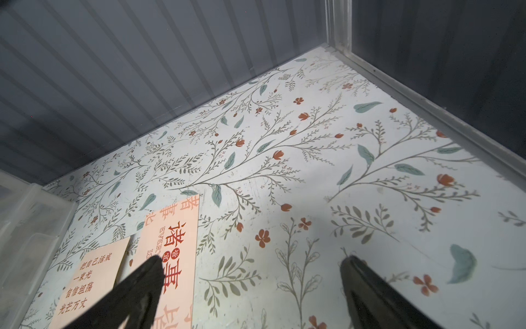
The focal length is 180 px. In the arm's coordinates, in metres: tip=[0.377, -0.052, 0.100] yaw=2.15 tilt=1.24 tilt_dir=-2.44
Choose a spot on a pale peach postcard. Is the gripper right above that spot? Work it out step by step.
Pale peach postcard: pixel (92, 282)
Spot straight below the gripper: (292, 300)
Offset right in the image ~ -0.259 m
Offset up in the image ~ 0.028 m
Image right, in the arm's axes = (cos(yaw), sin(yaw)) = (cos(2.15), sin(2.15)) = (-0.547, 0.837)
Image up, in the arm's axes = (-sin(yaw), cos(yaw)) = (-0.837, -0.547)
Move = offset right * image right + offset up * image up = -0.259 * (-0.547, 0.837) + 0.028 * (-0.837, -0.547) = (0.118, -0.232) m
Target = tip + move = (0.377, -0.052) + (0.118, -0.232) = (0.495, -0.284) m
Length of the move = sqrt(0.118**2 + (-0.232)**2) = 0.260 m
Lined up (within 0.02 m)? 0.260 >= 0.02, so no
